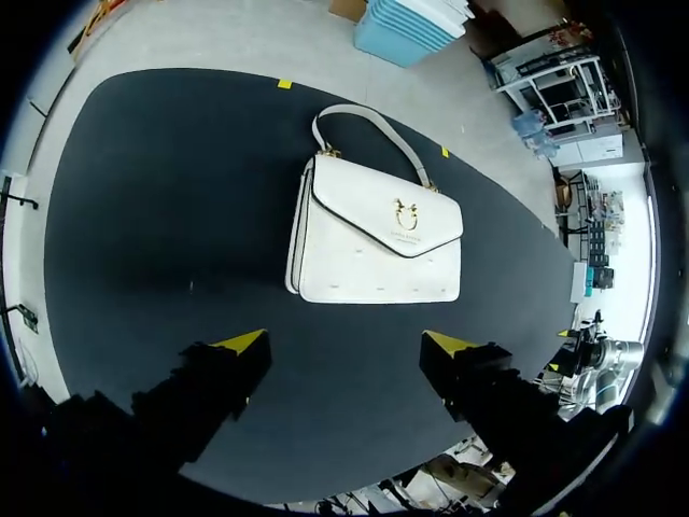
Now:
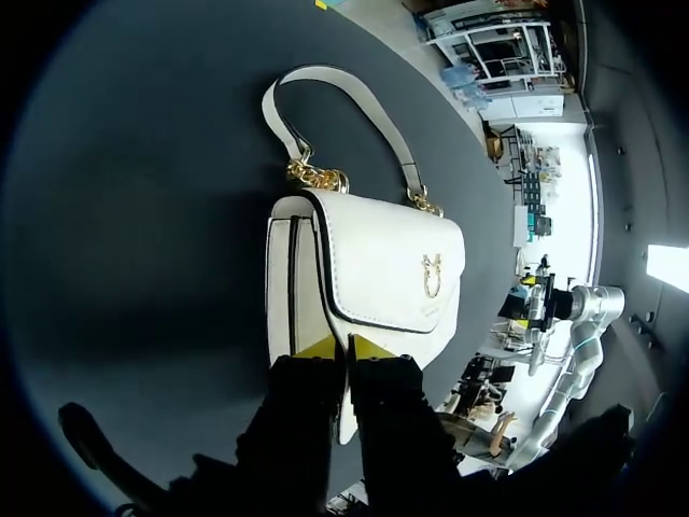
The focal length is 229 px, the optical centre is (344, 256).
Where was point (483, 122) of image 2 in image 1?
[553, 168]
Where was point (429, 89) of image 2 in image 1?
[503, 196]
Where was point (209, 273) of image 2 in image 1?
[405, 316]
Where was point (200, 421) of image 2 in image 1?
[375, 385]
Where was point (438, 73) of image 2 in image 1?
[510, 123]
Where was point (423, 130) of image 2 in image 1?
[497, 233]
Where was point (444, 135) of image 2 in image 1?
[510, 229]
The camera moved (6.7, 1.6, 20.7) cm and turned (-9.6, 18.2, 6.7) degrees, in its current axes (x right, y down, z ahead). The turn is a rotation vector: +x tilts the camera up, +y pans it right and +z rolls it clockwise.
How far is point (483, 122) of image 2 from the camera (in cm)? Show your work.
In image 1: (553, 168)
Lens distortion: too large to triangulate
Depth ≈ 363.8 cm
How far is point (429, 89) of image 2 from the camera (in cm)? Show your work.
In image 1: (503, 196)
Lens distortion: too large to triangulate
Depth ≈ 27.1 cm
